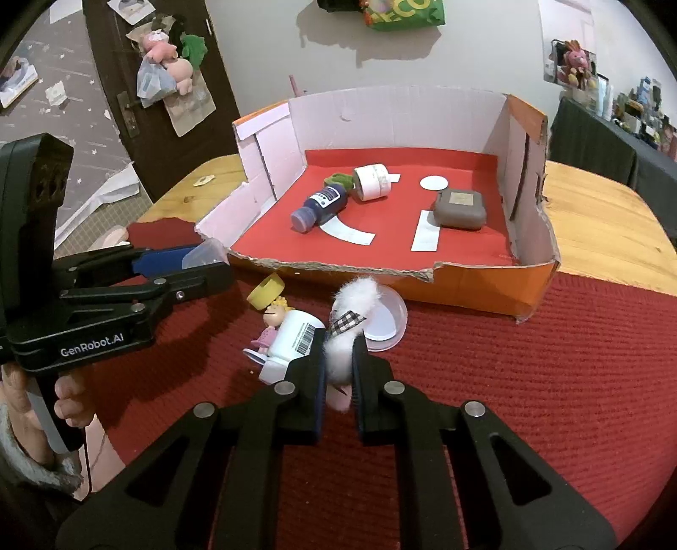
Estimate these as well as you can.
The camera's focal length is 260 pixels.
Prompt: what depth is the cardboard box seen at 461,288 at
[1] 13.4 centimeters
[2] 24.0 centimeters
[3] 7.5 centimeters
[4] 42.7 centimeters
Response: [1]

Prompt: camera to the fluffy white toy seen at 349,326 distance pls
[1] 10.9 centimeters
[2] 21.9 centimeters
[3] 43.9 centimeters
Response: [1]

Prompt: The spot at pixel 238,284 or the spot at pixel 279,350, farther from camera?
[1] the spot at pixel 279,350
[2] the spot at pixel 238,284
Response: [2]

